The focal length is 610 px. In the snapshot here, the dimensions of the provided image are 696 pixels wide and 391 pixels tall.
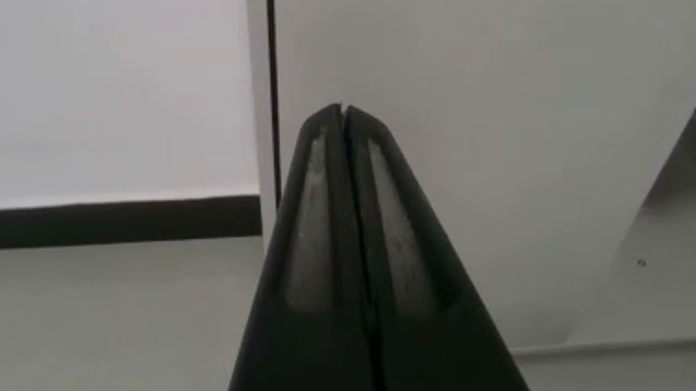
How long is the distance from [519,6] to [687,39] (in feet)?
0.290

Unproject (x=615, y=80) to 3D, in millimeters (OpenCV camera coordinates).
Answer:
(124, -54, 294)

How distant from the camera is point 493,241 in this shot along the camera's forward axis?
1.210 ft

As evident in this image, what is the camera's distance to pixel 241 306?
24.97 inches

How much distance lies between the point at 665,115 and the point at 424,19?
0.489 feet

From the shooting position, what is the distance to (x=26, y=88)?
1.716 feet

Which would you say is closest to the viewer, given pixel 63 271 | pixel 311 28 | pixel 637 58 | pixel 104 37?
pixel 311 28

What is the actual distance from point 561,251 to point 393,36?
20.3 cm

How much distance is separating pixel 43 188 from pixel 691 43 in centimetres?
57.6

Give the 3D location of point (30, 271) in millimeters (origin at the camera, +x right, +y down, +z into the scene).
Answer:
(-350, 84, 645)

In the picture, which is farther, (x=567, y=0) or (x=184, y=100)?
(x=184, y=100)

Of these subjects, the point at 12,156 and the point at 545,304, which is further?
the point at 12,156

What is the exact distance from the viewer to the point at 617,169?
34.3 cm

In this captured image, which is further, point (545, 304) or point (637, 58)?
point (545, 304)

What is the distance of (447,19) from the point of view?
25.1cm

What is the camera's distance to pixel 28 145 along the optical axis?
0.569 metres

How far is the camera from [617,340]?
49.7cm

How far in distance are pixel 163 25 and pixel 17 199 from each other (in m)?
0.270

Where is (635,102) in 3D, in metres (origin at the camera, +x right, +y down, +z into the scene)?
(0.139, -0.046, 0.308)

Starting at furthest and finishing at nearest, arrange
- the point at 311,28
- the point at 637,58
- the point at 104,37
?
the point at 104,37, the point at 637,58, the point at 311,28

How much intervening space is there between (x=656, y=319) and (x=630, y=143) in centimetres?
24.2

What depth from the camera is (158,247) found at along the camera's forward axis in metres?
0.677

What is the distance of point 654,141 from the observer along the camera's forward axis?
1.089 ft
